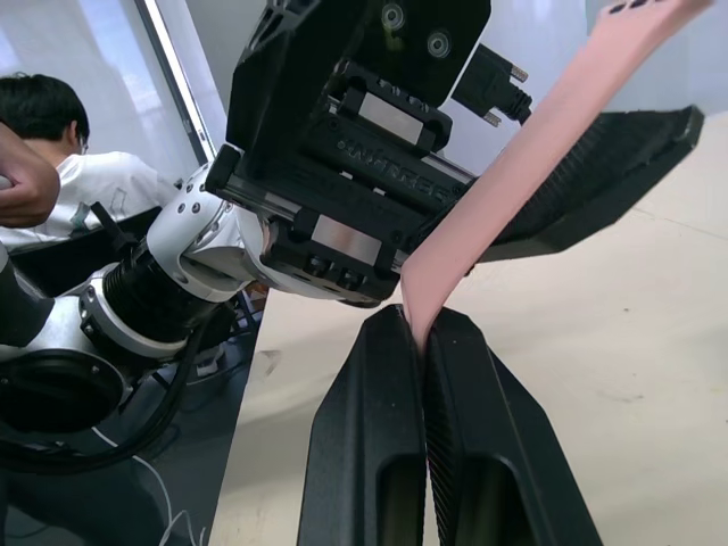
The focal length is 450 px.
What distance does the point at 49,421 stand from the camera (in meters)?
0.244

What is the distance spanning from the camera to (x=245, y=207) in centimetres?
11.9

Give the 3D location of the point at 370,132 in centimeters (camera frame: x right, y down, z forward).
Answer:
(0.2, -3.8, 12.3)

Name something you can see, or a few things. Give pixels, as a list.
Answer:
- pink strap (535,148)

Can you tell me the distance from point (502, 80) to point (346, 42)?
0.075 meters

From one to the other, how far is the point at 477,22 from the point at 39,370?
0.258m

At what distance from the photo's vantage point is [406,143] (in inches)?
4.90

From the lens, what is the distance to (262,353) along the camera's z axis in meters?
0.374

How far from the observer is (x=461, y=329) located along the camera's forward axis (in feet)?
0.247

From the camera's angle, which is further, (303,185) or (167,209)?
(167,209)

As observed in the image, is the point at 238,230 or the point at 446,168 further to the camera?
the point at 238,230

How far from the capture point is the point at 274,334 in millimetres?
397

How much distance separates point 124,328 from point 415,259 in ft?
0.669

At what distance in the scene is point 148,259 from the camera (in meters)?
0.236

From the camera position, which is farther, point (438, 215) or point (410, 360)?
point (438, 215)

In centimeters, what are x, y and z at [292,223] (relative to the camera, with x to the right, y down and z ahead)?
(-1.9, -1.3, 12.0)

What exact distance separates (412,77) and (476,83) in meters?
0.026

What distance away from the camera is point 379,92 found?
120mm
